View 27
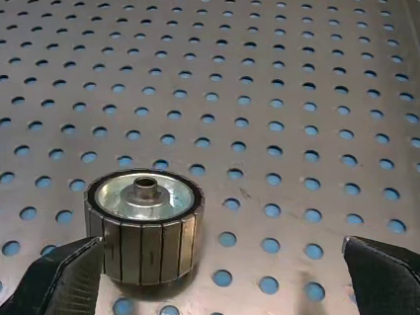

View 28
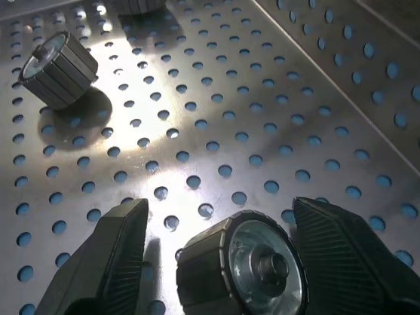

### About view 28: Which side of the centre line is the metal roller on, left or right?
Left

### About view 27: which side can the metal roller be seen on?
Left

